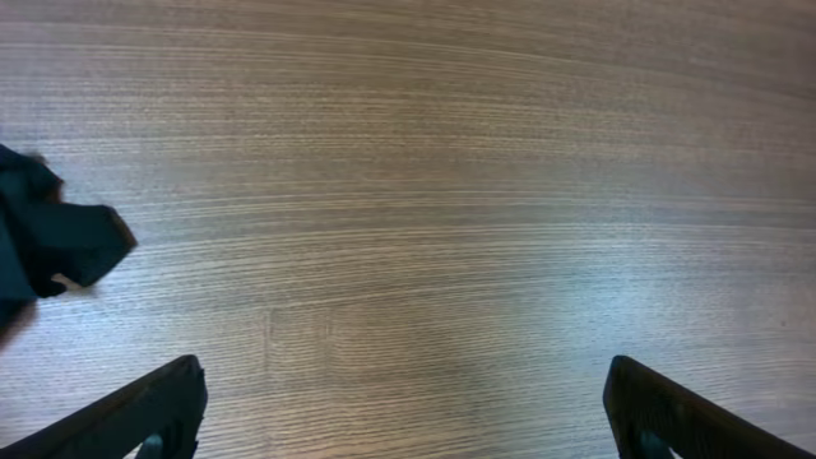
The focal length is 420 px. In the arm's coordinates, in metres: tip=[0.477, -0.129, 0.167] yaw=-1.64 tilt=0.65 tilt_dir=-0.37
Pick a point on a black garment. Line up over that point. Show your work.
Black garment: pixel (69, 240)
Going straight down, the gripper lands at: (345, 325)
Error right in the picture ≈ -0.152 m
Error up in the picture ≈ 0.047 m
Picture right, in the arm's axes = (cos(yaw), sin(yaw)) = (cos(-1.64), sin(-1.64)) = (-0.069, -0.998)
Picture up, in the arm's axes = (-sin(yaw), cos(yaw)) = (0.998, -0.069)
Move = error right × picture right + error up × picture up = -0.152 × (-0.069, -0.998) + 0.047 × (0.998, -0.069) = (0.057, 0.148) m
Goal = tip + move = (0.477, -0.129) + (0.057, 0.148) = (0.534, 0.019) m
Length of the move = √(0.057² + 0.148²) = 0.159 m
Lined up already (within 0.02 m)? 0.159 ≥ 0.02, so no
